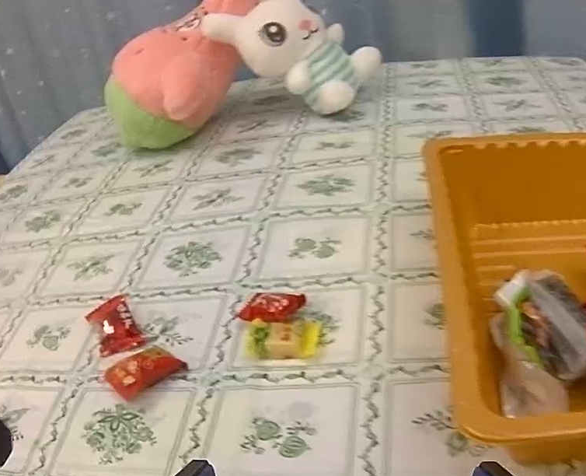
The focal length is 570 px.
Q1. Does pixel (477,33) lie farther from the camera than the dark wrapper near (556,332)?
A1. Yes

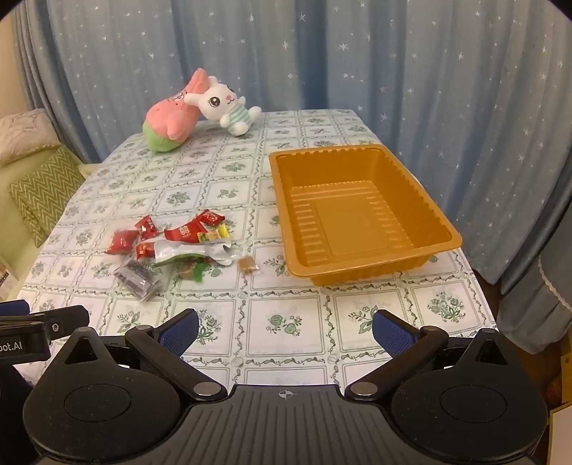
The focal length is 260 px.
Q2. Does the small brown sweet near (247,267) lie farther from the camera than the white rabbit plush near (225,104)?
A2. No

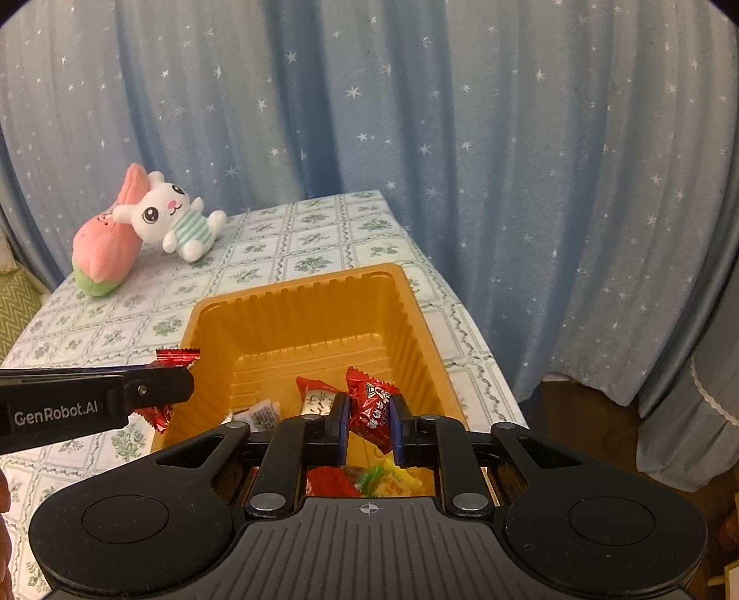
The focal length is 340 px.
Q3. Does the orange tray near (296,319) lie farther from the camera than pixel (481,237)?
A3. No

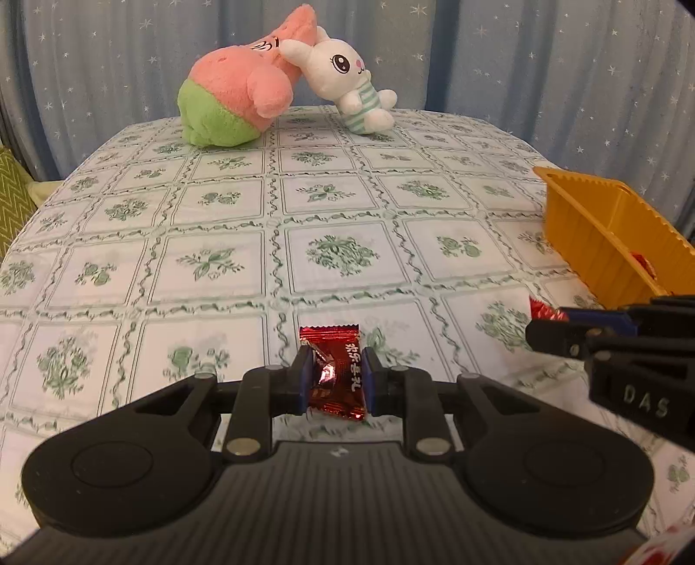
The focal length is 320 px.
Q4. Does the pink-and-green plush near (233,96) lie farther from the camera than the yellow tray near (577,225)?
A4. Yes

